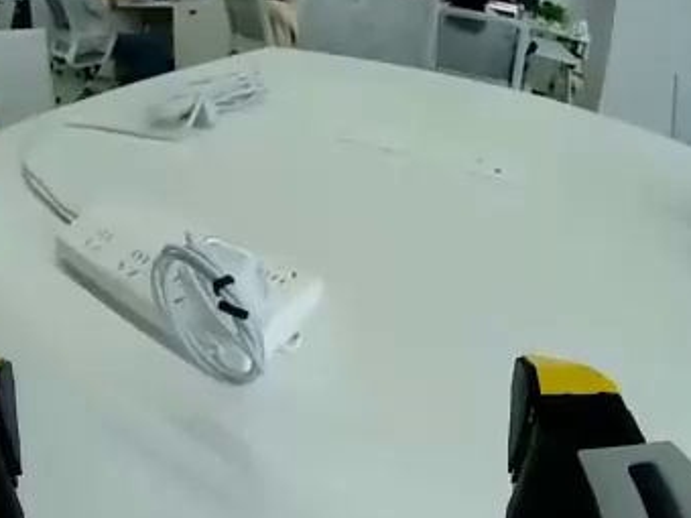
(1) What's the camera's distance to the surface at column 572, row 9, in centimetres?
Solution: about 387.2 centimetres
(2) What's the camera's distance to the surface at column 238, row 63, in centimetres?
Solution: about 94.3 centimetres
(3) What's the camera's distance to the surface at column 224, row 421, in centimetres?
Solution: about 22.4 centimetres
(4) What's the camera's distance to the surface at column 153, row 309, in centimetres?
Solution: about 26.3 centimetres
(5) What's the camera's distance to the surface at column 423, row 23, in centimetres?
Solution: about 109.6 centimetres
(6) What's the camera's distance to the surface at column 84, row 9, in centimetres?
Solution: about 240.9 centimetres
